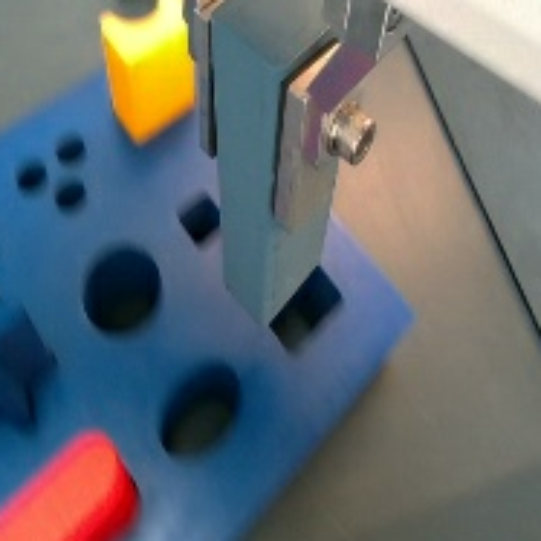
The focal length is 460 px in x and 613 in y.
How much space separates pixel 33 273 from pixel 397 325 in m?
0.203

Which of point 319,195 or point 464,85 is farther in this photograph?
point 464,85

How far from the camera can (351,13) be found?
4.07 inches

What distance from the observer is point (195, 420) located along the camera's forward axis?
26.9 centimetres

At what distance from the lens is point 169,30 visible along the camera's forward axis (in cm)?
25.2

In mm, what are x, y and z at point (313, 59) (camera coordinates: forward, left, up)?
(127, -12, 44)

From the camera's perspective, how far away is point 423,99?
40.6 centimetres

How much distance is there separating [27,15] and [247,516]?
36.9 cm

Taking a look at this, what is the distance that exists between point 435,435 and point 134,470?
185 millimetres

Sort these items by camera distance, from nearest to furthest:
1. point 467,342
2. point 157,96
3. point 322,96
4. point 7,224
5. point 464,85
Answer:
point 322,96, point 7,224, point 157,96, point 467,342, point 464,85

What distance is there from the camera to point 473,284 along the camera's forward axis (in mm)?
339

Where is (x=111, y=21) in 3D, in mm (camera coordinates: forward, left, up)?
(248, 91, 106)

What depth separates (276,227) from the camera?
0.550ft

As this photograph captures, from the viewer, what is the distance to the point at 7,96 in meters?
0.343

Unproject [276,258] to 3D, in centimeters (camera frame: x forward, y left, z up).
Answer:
(17.8, -0.2, 0.3)

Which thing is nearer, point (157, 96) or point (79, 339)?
point (79, 339)

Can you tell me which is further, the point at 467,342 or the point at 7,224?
the point at 467,342

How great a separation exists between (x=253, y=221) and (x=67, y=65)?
0.281 m

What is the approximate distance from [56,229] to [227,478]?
0.464 ft

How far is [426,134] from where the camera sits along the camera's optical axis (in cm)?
39.0

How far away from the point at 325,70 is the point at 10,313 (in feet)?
0.470

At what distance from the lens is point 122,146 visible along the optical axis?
0.915 ft

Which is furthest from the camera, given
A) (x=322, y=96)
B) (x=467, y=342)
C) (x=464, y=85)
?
(x=464, y=85)
